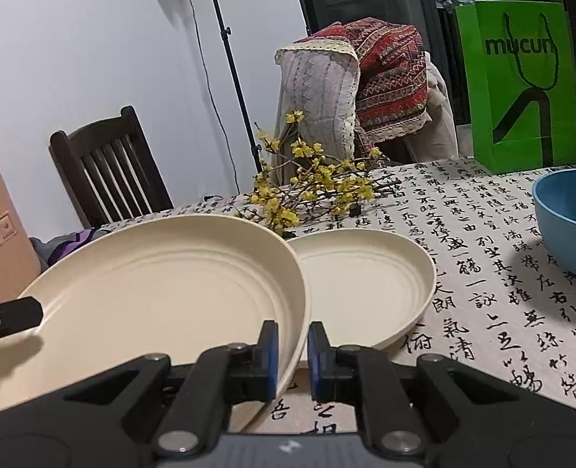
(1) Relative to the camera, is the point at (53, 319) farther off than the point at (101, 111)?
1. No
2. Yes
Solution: 1.
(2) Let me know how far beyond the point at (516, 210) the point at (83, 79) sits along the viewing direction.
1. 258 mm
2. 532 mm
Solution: 2.
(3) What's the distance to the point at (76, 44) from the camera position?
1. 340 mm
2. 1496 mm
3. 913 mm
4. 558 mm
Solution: 3.
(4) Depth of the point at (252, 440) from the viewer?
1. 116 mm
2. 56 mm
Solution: 2.
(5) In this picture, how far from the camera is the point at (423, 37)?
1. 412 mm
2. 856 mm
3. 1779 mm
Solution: 3.
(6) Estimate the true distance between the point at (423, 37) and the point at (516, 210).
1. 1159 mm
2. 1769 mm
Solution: 2.
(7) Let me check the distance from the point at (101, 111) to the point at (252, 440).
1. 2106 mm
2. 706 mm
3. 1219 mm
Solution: 3.
